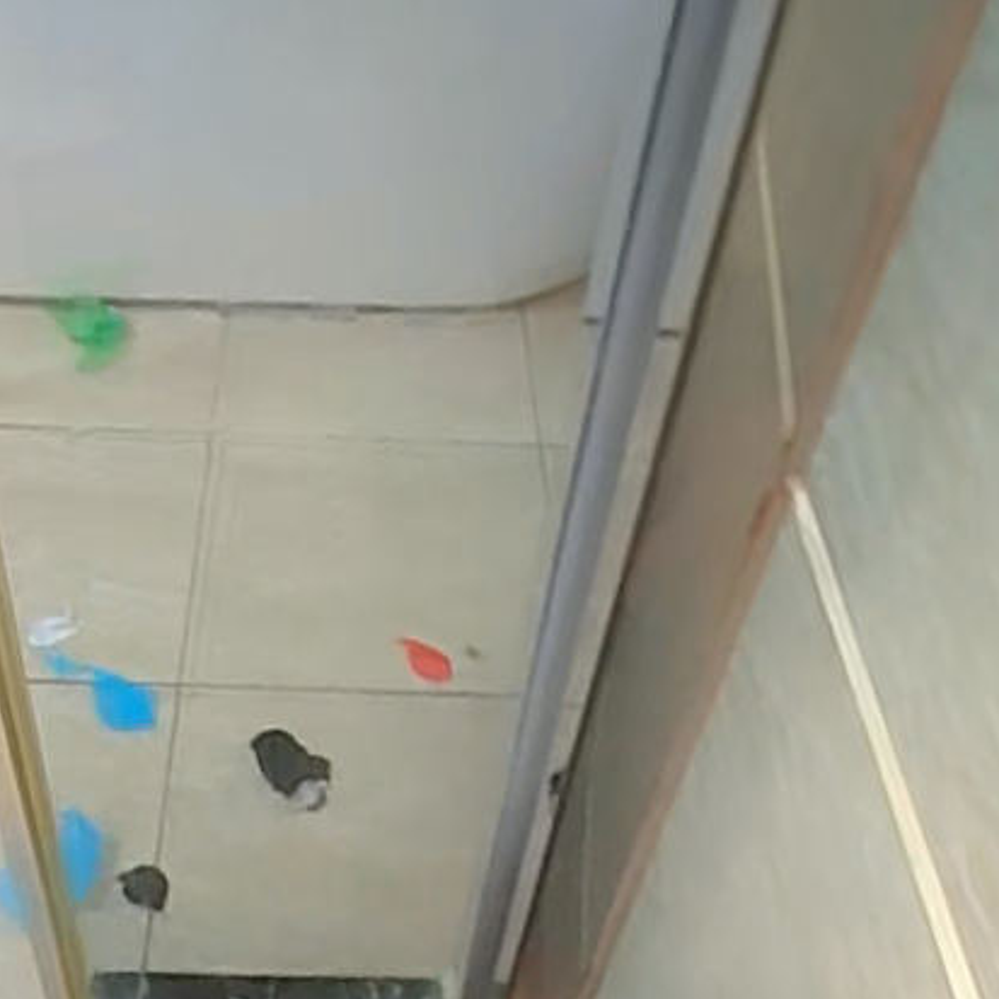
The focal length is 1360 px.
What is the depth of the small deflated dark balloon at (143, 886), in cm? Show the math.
Edges: (118, 884), (169, 884)
Physical span ≈ 3.5 cm
Span in the image = 169 - 118 = 51 px
Depth = focal length * physical span / span in the image = 1360 * 3.5 / 51 = 93.3 cm
